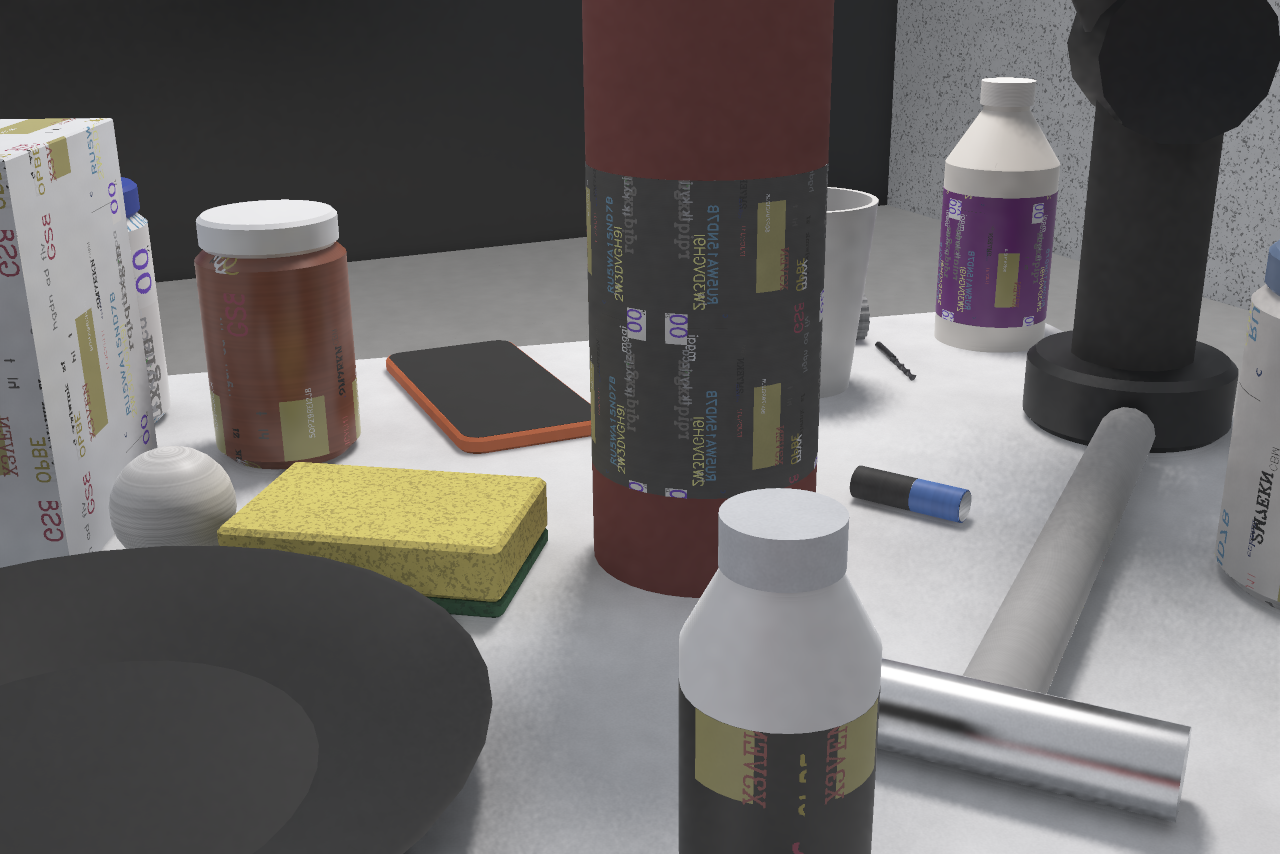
how far away is the phone @ (491, 396) from the camera in this shot
Answer: 712 millimeters
In this picture, how far from the camera is the battery @ (911, 493)?
Answer: 581 millimeters
What's the 3D distance the phone @ (491, 396) to the ball @ (171, 499)?
Answer: 222 millimeters
Point (366, 638) — depth?
Answer: 458 millimeters
Which is nearer to us in this shot, the ball @ (171, 499) or point (752, 841)?
Answer: point (752, 841)
I'd like the distance from the camera to point (858, 676).
Answer: 314 millimeters
Depth of point (15, 676) from the viewer?
Answer: 456 millimeters
Determine whether point (887, 461) or point (43, 273) is closer to the camera.
Answer: point (43, 273)
